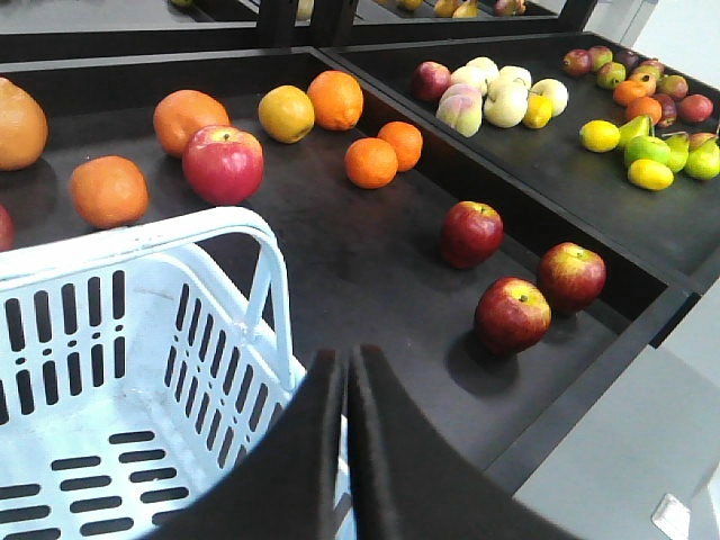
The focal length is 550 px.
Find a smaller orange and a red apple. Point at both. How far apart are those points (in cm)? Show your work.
Smaller orange: at (371, 160), depth ≈ 76.4 cm
Red apple: at (223, 163), depth ≈ 63.4 cm
Gap across the image ≈ 17.7 cm
Depth gap = 76.4 - 63.4 = 13.0 cm
Straight-line distance = sqrt(gap across the image^2 + depth gap^2) = sqrt(17.7^2 + 13.0^2) = 22.0 cm
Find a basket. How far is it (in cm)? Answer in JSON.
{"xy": [146, 371], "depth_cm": 44.9}
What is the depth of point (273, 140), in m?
0.851
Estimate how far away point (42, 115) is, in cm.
63.8
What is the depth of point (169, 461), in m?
0.429
